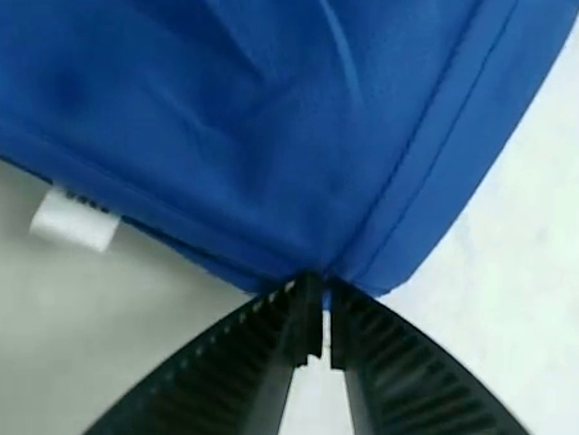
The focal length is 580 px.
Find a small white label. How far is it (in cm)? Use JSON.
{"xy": [74, 220], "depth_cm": 12.1}
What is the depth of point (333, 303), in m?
0.124
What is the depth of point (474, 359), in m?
0.135
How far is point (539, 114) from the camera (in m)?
0.136
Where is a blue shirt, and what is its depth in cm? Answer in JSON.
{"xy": [277, 71], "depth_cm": 12.8}
